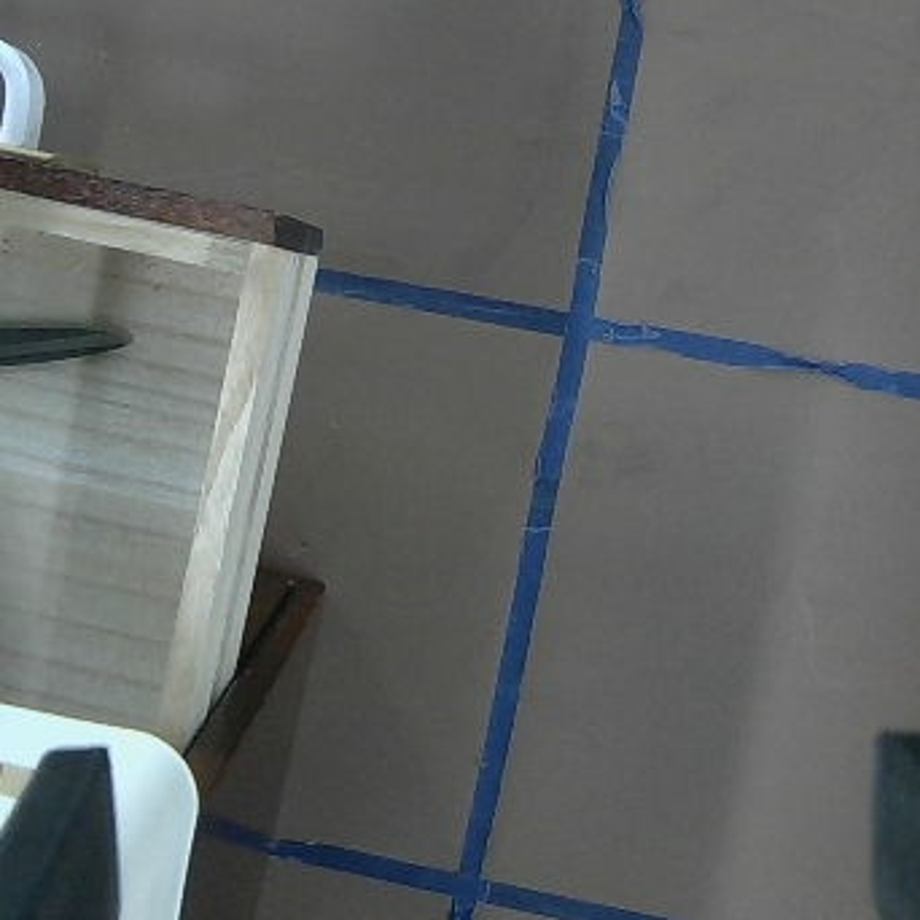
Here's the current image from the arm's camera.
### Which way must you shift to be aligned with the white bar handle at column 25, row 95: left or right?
Left

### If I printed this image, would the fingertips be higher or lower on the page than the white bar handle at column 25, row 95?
Lower

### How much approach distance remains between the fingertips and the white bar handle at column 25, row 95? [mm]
210 mm

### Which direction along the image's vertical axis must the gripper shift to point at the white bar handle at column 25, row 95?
Up

